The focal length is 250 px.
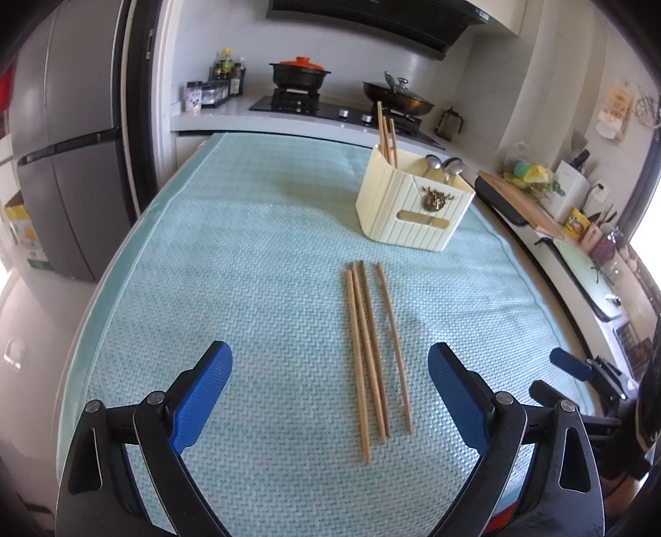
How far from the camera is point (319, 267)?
338 millimetres

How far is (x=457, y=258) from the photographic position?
0.428m

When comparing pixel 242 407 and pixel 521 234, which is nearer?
pixel 242 407

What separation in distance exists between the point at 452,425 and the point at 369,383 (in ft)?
0.342

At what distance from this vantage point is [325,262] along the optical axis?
0.346 meters

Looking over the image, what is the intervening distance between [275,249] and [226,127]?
0.571 meters

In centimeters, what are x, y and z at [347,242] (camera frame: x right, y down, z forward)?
(2.9, -4.8, 38.9)

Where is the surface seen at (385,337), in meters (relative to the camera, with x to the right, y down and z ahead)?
(0.065, 0.073, 0.280)

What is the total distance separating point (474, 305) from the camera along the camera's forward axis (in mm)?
355

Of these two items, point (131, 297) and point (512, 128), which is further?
point (512, 128)

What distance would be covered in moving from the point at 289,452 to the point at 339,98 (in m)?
1.398

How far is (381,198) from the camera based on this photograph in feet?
1.166

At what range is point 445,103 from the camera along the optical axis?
110.3cm

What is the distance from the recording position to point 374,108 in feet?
3.175

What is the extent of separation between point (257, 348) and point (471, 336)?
277 mm

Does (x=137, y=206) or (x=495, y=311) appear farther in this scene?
(x=137, y=206)

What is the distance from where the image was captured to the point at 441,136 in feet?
3.751

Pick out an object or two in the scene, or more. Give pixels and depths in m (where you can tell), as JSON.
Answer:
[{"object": "light green mat", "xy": [248, 269], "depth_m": 0.311}, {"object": "black pot", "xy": [300, 74], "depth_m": 0.737}, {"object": "cutting board", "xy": [521, 203], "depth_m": 0.597}, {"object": "wok", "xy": [399, 99], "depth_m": 0.788}, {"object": "fridge", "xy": [70, 165]}, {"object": "cream utensil holder", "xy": [413, 207], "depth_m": 0.356}]
